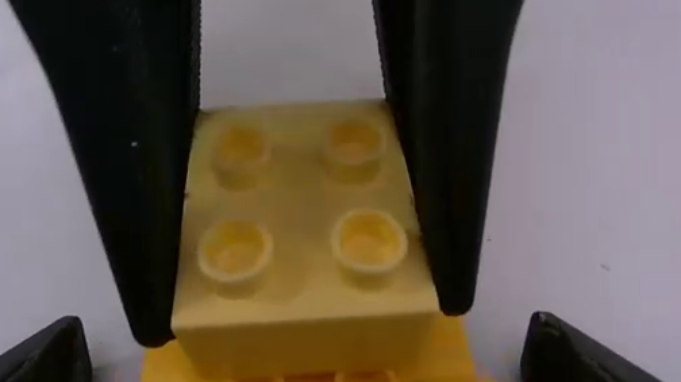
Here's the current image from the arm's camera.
### Work out how far the pale yellow block @ (307, 320) is from the camera's viewpoint. A rough figure will do.
68 millimeters

### What's the vertical misalignment between the gripper heading and the pale yellow block @ (307, 320), seen in the wrist cam? A rough figure will do.
Up 23 millimeters

